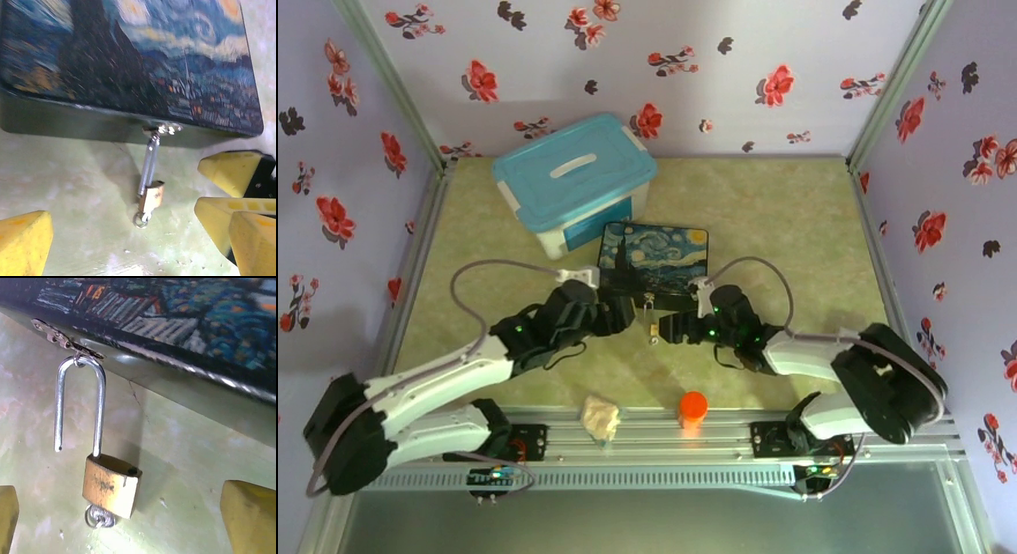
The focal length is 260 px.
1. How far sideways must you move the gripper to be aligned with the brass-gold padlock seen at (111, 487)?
0.3 cm to the left
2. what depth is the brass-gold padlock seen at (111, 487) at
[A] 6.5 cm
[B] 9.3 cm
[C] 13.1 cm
[C] 13.1 cm
